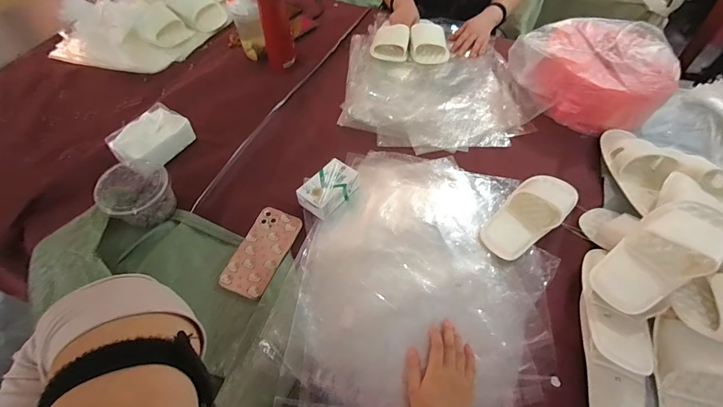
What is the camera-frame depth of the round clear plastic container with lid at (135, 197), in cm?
63.0
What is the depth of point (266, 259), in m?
0.612
